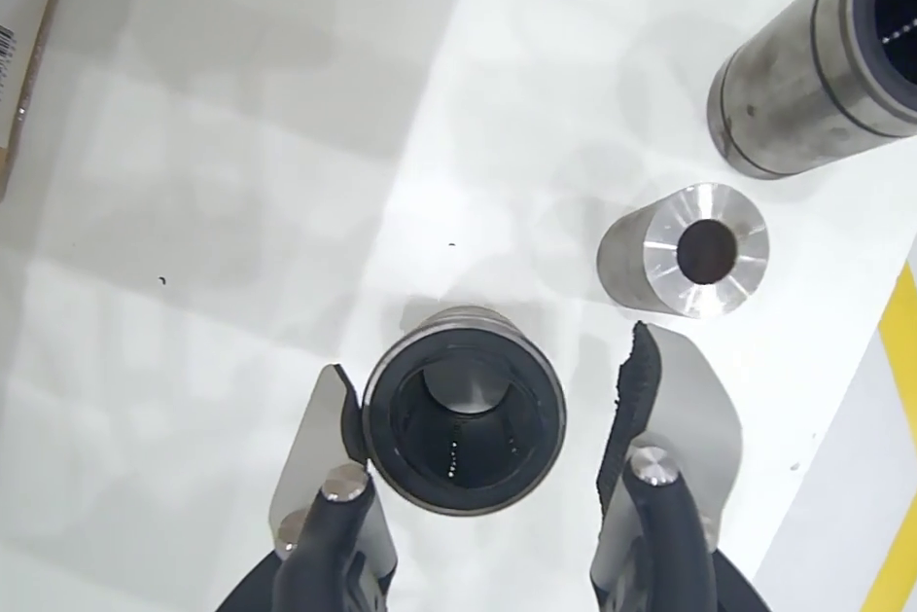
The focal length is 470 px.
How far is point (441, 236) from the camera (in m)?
0.17
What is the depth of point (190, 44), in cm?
15.4
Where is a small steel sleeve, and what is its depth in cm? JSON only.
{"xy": [687, 251], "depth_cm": 13.2}
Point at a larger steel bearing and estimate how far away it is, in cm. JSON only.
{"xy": [857, 61], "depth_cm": 10.2}
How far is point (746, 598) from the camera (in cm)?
7.9
